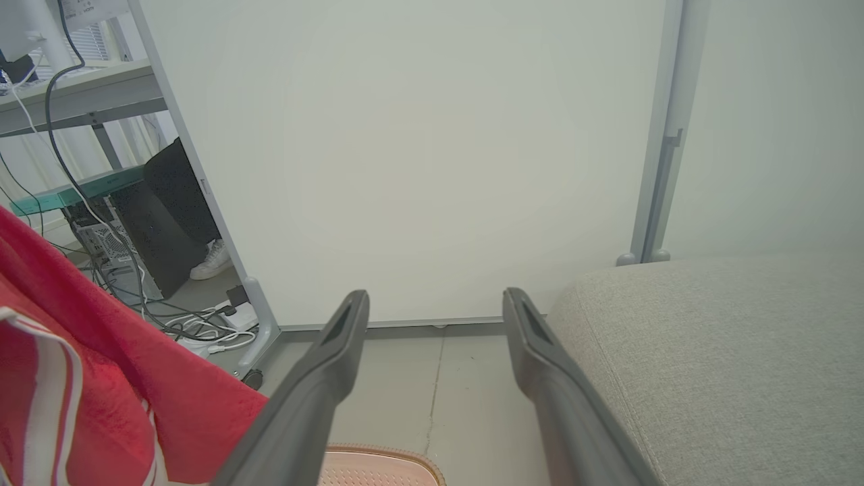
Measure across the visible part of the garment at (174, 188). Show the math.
Actual size ≈ 38.8 cm
Edges: (159, 152), (198, 242)
Size in pixels = √((198 - 159)² + (242 - 152)²) = 98 px
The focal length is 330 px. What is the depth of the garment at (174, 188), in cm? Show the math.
Depth = focal length · actual size / size in pixels = 330 · 38.8 / 98 = 130.7 cm
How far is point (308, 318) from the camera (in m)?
0.935
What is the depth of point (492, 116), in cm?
65.0
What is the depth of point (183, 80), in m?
0.660
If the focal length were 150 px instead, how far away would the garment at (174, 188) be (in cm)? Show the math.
Depth = focal length · actual size / size in pixels = 150 · 38.8 / 98 = 59.4 cm
